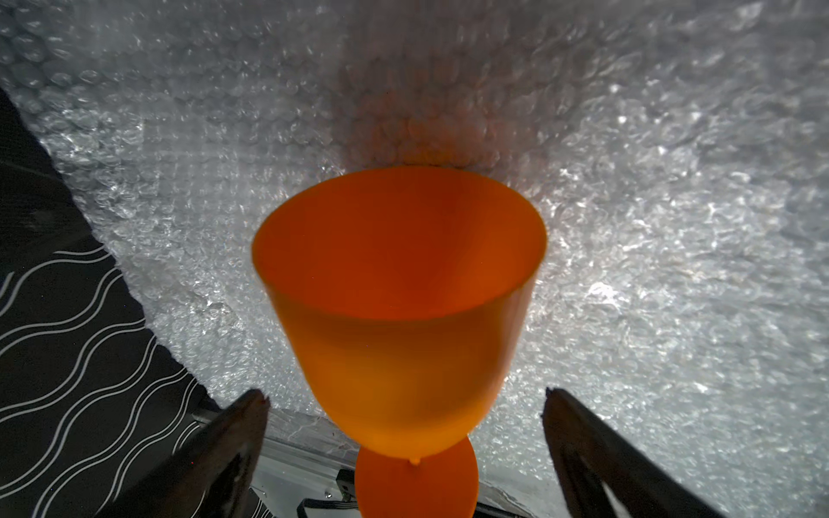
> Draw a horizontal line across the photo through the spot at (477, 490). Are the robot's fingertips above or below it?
Above.
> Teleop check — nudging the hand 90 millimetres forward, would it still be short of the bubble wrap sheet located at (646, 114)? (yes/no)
No.
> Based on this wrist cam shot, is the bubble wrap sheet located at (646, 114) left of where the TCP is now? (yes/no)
No.
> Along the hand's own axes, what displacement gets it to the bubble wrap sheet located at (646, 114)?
Right 76 millimetres, up 81 millimetres, forward 39 millimetres.
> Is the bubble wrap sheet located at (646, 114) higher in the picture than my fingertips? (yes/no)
Yes.
